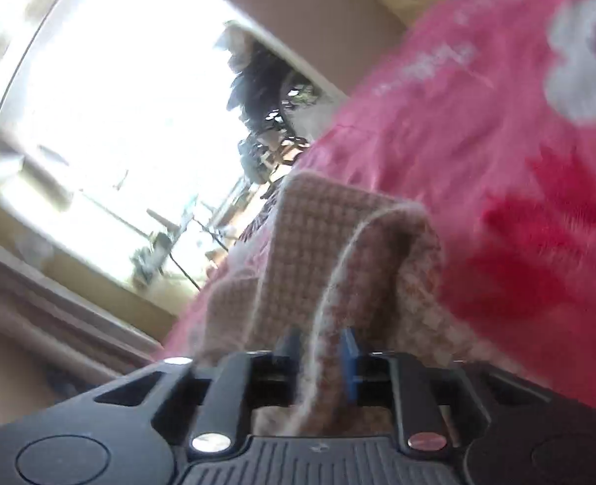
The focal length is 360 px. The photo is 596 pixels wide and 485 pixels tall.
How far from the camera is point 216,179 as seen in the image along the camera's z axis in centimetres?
285.3

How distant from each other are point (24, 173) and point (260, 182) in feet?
5.204

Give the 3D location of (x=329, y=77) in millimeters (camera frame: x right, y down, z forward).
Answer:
(122, -663, 1373)

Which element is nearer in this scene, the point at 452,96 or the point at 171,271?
the point at 452,96

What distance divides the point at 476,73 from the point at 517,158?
5.52 inches

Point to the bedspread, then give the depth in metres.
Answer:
(546, 156), 0.175 metres

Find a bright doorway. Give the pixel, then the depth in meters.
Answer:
(116, 131), 2.562 meters

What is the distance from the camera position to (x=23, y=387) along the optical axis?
3.938 feet

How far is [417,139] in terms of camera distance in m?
0.316

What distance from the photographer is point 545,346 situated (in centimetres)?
12.6

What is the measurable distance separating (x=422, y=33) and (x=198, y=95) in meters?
2.390

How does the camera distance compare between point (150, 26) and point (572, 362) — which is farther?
point (150, 26)

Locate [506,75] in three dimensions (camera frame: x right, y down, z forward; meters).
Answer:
(0.170, -0.140, 0.246)

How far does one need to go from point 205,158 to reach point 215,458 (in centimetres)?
289.2

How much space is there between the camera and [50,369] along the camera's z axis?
1369mm

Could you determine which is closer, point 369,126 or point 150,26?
point 369,126

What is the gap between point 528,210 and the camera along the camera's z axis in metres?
0.171

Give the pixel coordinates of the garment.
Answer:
(323, 225)

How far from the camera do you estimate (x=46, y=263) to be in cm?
165.6

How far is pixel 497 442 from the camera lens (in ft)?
0.164
